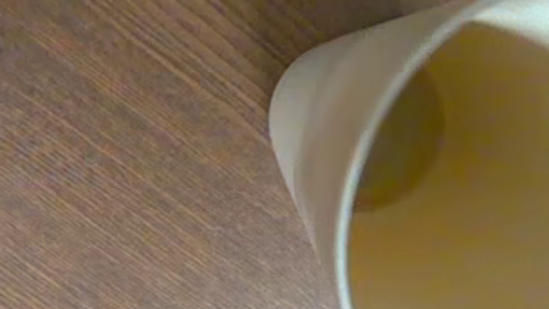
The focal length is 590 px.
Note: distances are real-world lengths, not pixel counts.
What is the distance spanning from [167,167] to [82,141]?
3.6cm

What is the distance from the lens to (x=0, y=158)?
249 millimetres

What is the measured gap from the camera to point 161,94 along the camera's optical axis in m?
0.253

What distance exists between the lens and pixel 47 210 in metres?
0.255

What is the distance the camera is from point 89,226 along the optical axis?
25.8 centimetres

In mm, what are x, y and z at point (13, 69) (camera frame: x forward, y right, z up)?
(244, -104, 34)

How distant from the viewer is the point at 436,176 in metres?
0.255

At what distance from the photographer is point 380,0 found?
0.258 meters

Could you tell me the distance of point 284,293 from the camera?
0.274 m

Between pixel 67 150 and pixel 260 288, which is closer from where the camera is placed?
pixel 67 150

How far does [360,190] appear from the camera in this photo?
0.867 feet

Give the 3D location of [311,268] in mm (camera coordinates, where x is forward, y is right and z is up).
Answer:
(274, 18, -53)

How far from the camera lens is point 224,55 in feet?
0.831

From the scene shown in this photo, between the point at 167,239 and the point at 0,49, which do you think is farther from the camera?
the point at 167,239

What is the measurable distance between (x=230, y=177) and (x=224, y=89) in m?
0.039

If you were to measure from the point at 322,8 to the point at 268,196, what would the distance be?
86 mm

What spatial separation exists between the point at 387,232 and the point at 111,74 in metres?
0.132

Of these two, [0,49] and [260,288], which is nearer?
[0,49]

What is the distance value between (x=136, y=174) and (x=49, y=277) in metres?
0.058

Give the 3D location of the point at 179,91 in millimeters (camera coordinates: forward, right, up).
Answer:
(254, -40, 27)

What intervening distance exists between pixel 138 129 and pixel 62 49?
4.3 centimetres
